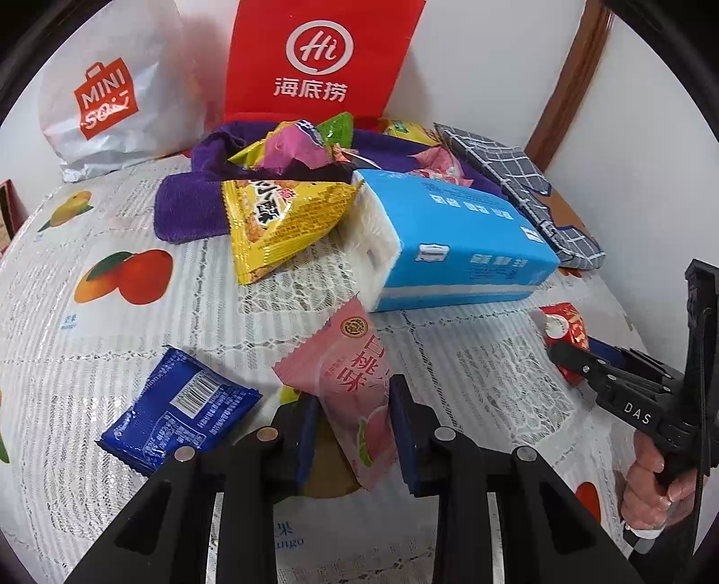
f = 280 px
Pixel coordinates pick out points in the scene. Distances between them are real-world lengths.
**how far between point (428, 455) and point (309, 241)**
132 mm

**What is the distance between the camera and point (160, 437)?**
77 mm

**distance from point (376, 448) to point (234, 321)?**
97 mm

